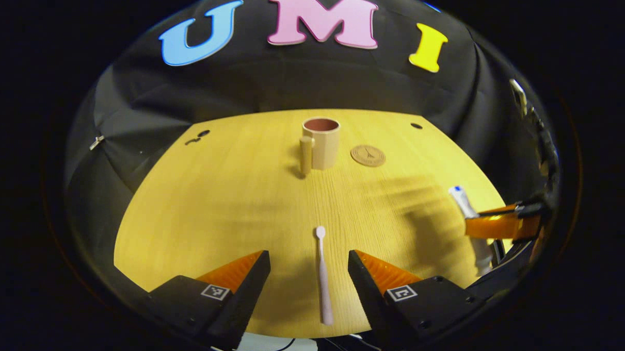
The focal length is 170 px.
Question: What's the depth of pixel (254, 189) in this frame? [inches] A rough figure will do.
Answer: 12 inches

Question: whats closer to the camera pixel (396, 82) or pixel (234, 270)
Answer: pixel (234, 270)

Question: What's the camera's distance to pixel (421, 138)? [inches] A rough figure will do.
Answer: 19 inches

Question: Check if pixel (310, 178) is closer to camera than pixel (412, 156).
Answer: yes

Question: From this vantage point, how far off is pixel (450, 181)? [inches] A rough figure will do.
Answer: 13 inches

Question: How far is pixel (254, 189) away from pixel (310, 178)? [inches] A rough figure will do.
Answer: 5 inches

